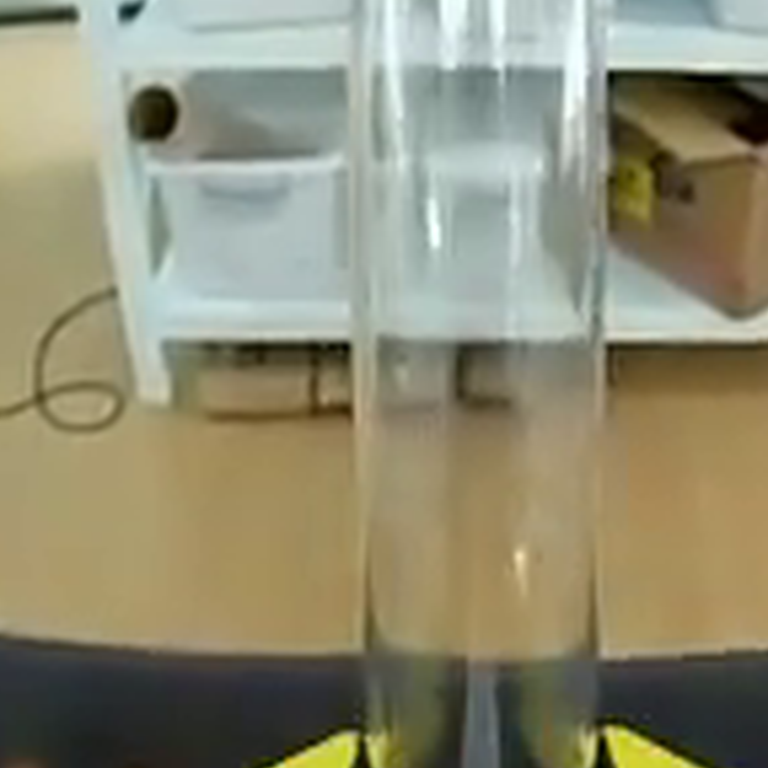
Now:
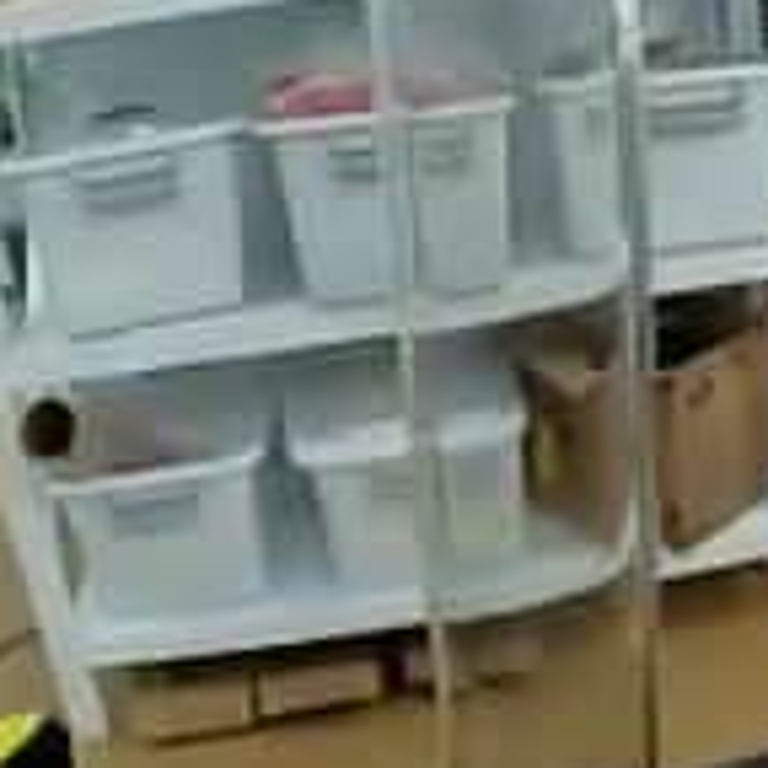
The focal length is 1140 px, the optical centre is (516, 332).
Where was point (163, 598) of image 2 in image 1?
[242, 282]
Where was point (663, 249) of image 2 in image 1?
out of view
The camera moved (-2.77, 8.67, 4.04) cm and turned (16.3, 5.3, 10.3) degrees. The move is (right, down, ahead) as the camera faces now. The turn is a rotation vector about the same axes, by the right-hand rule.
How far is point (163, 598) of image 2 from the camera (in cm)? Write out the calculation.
Match in image 1: (242, 282)
Lens distortion: too large to triangulate
Depth ≈ 146.6 cm
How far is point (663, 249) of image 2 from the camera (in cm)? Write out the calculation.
Match in image 1: out of view, so can't triangulate
Depth ≈ 141.9 cm
